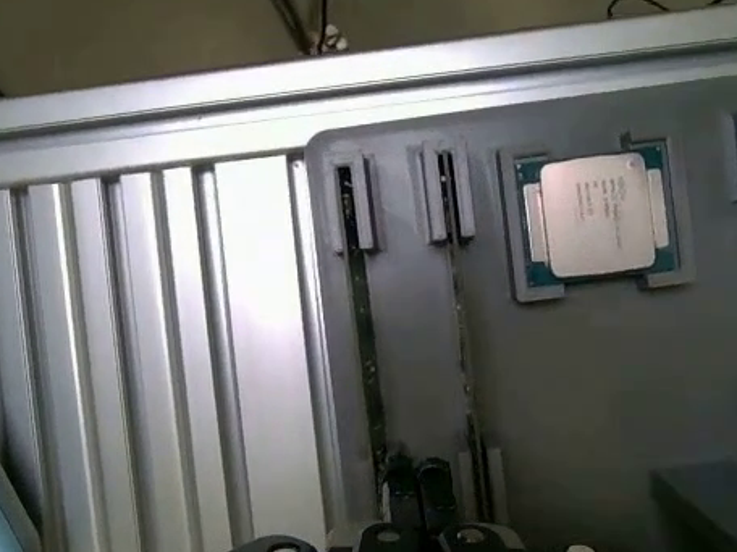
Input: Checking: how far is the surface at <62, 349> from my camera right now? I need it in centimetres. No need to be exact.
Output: around 26 centimetres
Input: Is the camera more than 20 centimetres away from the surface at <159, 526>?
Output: yes
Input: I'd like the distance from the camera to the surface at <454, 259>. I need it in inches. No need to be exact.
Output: around 9 inches
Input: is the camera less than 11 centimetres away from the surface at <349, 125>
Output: no
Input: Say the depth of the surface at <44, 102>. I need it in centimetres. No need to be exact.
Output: around 26 centimetres
